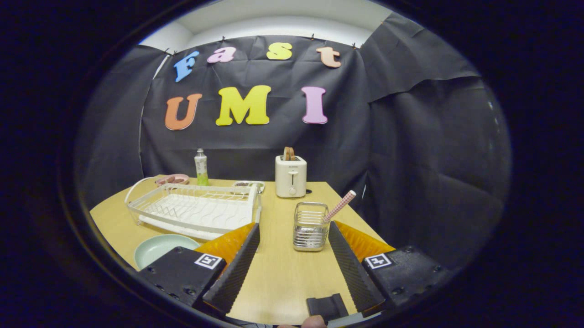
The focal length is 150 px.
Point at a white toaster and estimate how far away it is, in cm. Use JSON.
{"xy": [290, 169], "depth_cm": 56.3}
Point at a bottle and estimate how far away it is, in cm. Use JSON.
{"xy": [199, 158], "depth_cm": 57.4}
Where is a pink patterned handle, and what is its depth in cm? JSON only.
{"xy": [349, 196], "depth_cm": 25.8}
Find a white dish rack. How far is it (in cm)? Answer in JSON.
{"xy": [197, 211], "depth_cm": 36.8}
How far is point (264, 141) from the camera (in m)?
0.881
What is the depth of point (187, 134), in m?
0.760
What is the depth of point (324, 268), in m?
0.211
